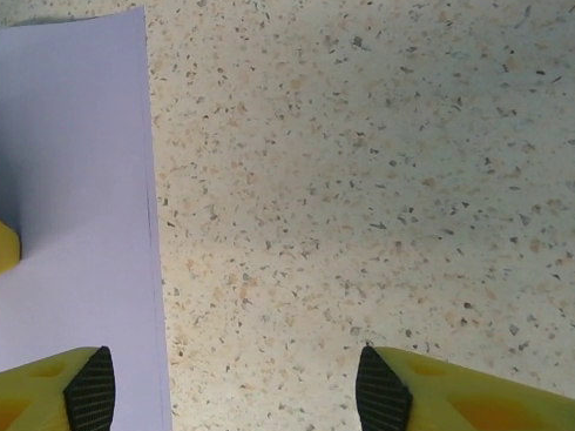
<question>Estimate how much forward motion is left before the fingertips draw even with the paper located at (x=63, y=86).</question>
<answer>0.164 meters.</answer>
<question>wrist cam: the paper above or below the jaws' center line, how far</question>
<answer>Up by 0.021 meters.</answer>
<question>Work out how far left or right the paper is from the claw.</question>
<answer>Left by 0.085 meters.</answer>
